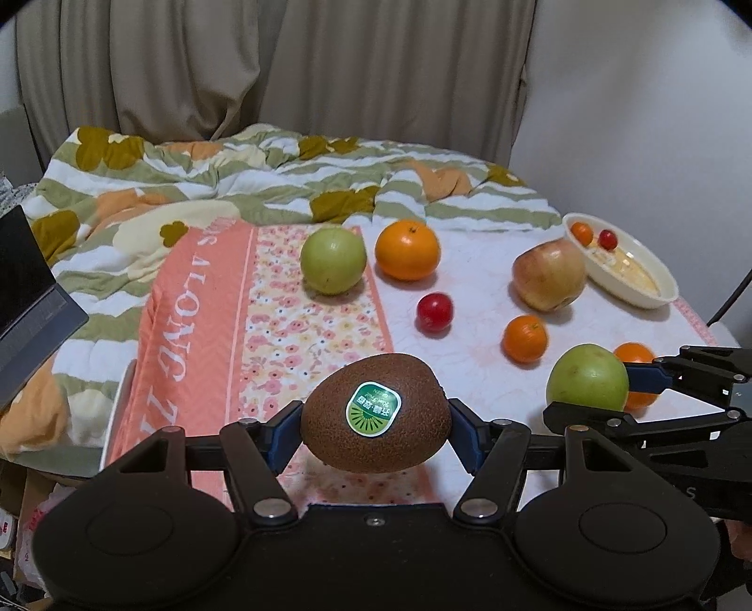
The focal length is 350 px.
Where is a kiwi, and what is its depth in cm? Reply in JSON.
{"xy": [376, 418], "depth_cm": 12.4}
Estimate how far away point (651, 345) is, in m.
0.309
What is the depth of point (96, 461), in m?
0.398
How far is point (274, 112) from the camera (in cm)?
116.1
